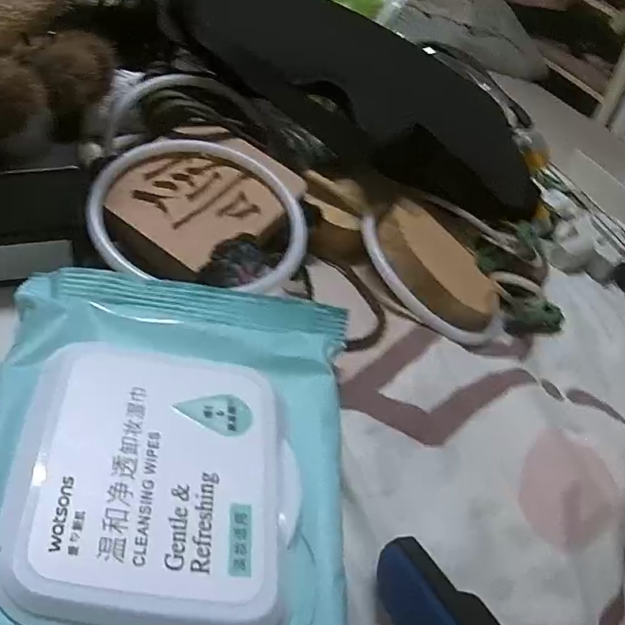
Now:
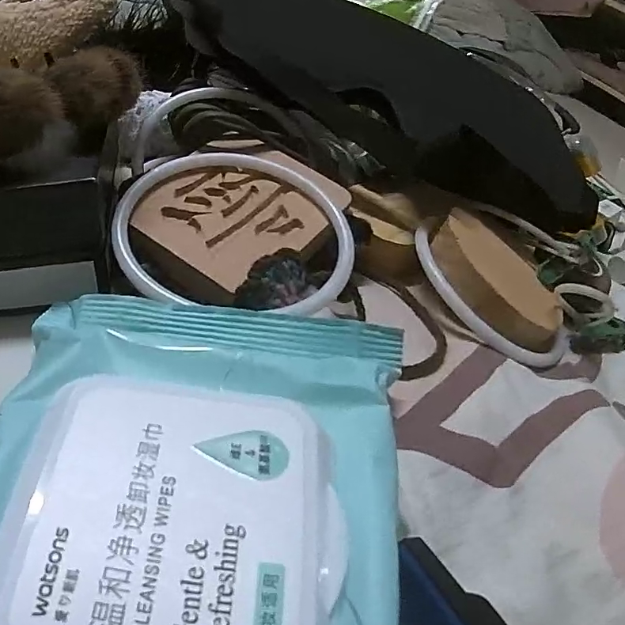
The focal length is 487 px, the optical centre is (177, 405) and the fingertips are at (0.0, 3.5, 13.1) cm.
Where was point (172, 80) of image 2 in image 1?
[142, 61]
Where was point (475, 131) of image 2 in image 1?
[426, 129]
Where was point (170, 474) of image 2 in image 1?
[155, 430]
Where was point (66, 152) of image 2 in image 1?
[46, 137]
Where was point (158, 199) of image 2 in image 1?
[129, 182]
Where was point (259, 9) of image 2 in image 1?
[232, 0]
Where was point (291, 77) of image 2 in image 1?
[255, 68]
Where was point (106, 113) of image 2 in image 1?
[85, 102]
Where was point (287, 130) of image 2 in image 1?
[249, 118]
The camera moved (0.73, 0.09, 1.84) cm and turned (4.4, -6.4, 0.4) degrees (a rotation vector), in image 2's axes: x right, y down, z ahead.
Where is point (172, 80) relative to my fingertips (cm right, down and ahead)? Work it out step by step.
Match in image 1: (142, 61)
Lens distortion: too large to triangulate
Estimated depth ≈ 25.2 cm
Right of the camera ≈ -0.3 cm
Down from the camera ≈ -20.1 cm
Offset = (right, down, depth) - fingertips = (-0.3, -20.1, 25.2) - (0.0, 3.5, 13.1) = (-0.3, -23.6, 12.1) cm
Between the fingers? no
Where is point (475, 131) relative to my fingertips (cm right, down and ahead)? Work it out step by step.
Match in image 1: (426, 129)
Lens distortion: too large to triangulate
Estimated depth ≈ 15.4 cm
Right of the camera ≈ 12.7 cm
Down from the camera ≈ -11.7 cm
Offset = (right, down, depth) - fingertips = (12.7, -11.7, 15.4) - (0.0, 3.5, 13.1) = (12.7, -15.2, 2.3) cm
Between the fingers? no
